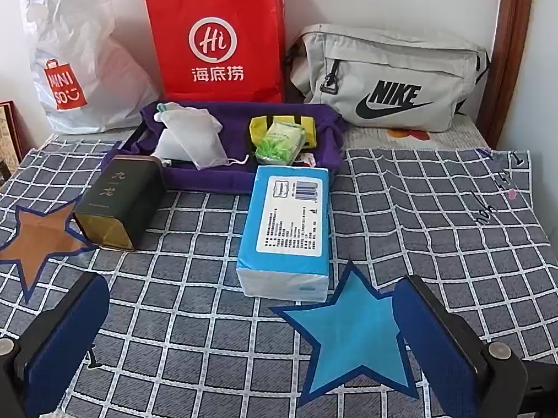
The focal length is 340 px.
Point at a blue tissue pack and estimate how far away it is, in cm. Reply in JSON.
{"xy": [286, 240], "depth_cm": 33.5}
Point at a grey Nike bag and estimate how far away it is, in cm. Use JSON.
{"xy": [380, 78], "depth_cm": 53.6}
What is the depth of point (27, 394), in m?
0.054
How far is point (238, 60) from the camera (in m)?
0.573
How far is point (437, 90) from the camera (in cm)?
52.8
